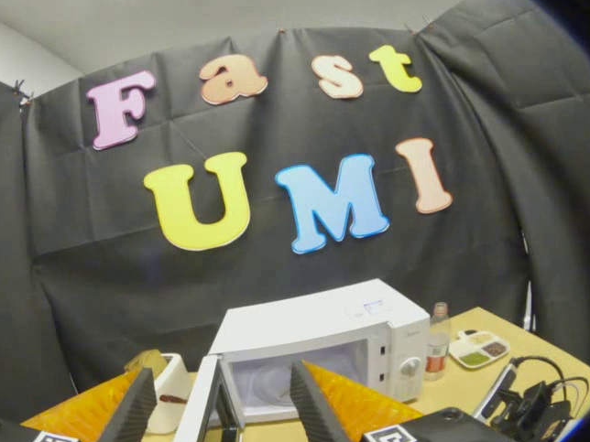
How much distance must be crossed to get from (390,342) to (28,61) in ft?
7.97

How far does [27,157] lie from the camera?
0.77 m

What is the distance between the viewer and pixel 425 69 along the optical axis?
3.791ft

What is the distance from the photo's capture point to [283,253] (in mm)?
954

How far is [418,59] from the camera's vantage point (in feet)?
3.84

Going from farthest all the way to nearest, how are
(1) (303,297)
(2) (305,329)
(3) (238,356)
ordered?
(1) (303,297)
(2) (305,329)
(3) (238,356)

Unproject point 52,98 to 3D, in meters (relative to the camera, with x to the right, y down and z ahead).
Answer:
(-1.003, -0.664, 0.853)

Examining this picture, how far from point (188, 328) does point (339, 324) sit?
0.55 metres

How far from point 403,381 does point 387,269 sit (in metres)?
0.54

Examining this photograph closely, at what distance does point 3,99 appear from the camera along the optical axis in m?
0.67

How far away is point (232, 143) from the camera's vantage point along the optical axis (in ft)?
3.19

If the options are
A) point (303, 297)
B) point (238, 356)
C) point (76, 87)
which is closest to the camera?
point (238, 356)

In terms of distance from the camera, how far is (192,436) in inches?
9.95

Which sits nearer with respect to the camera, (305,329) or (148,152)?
(305,329)

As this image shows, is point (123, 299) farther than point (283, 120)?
No

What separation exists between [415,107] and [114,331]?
1.54m

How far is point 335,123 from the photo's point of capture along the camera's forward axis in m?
1.05

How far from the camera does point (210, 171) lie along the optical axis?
0.95 m

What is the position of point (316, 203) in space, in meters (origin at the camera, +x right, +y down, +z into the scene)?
(0.075, -0.067, 0.992)

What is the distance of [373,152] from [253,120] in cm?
46.0

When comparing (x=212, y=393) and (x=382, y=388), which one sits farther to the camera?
(x=382, y=388)

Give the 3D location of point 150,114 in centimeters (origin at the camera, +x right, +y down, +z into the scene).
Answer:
(-51.5, -47.2, 94.3)

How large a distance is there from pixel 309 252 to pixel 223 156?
1.539 feet
